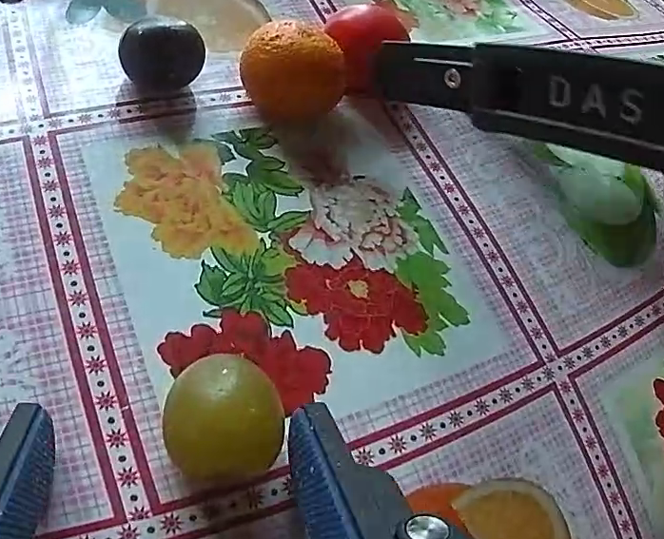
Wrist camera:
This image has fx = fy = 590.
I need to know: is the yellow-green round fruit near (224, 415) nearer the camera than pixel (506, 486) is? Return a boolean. true
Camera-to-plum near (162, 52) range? The camera is 169 mm from the plum near (162, 52).
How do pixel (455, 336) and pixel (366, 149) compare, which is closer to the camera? Going with pixel (455, 336).
